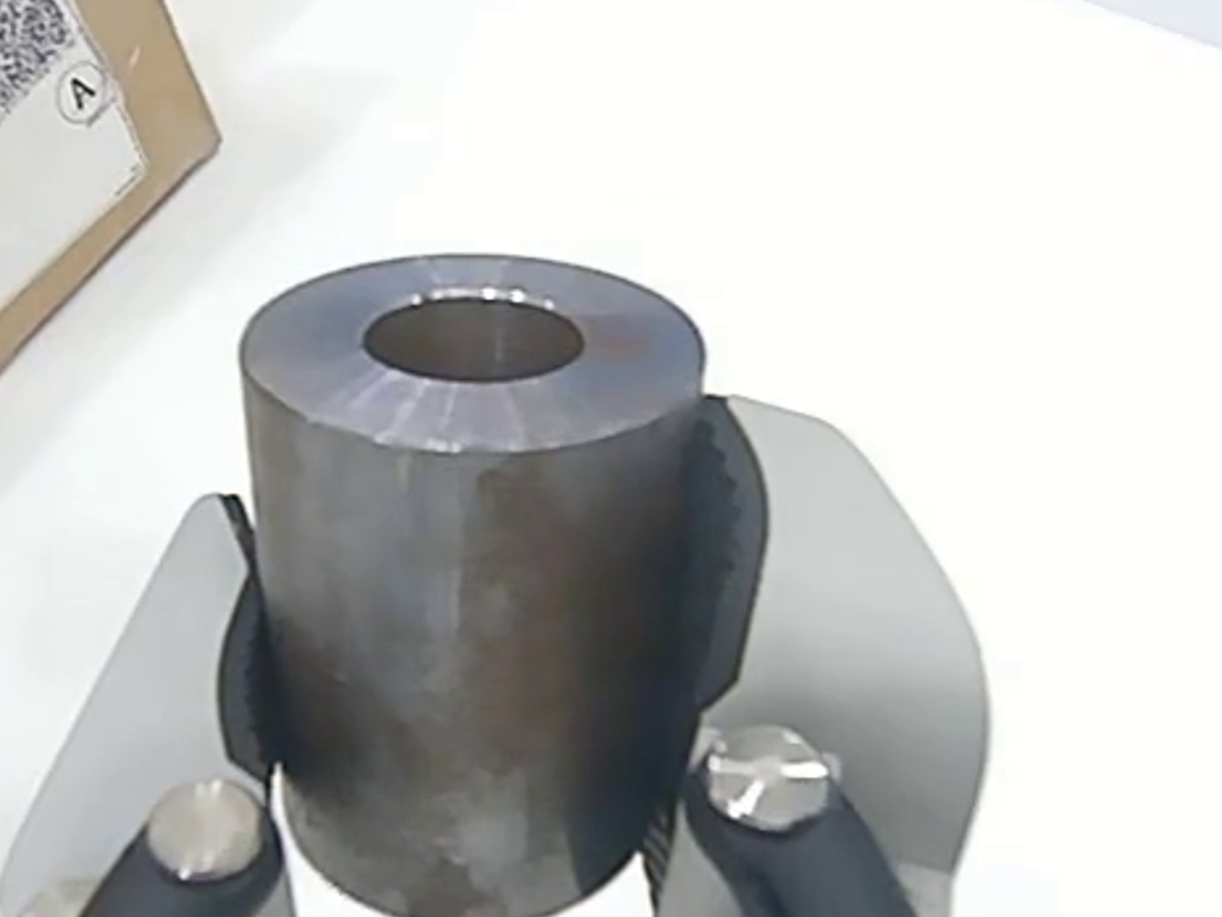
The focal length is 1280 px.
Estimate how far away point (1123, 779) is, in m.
0.232
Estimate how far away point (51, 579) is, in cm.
29.2
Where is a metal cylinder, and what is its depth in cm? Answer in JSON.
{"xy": [461, 434], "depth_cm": 8.9}
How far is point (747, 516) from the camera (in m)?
0.097
